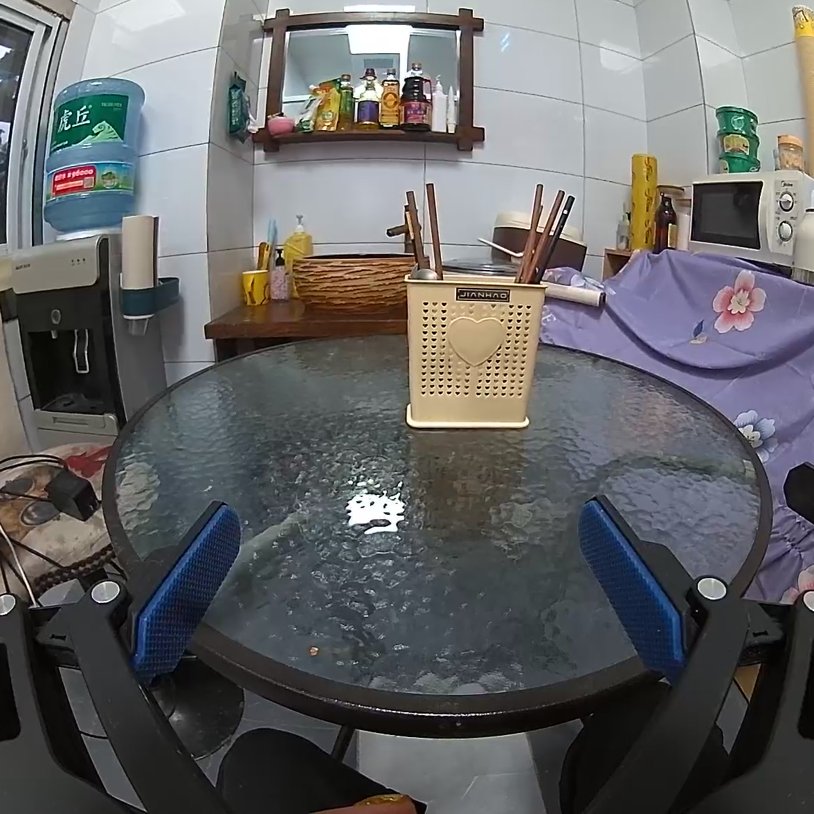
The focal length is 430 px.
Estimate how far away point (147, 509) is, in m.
0.29
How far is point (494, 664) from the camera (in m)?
0.18
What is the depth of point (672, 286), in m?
1.01
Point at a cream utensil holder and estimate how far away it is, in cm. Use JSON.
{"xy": [476, 357], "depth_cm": 42.4}
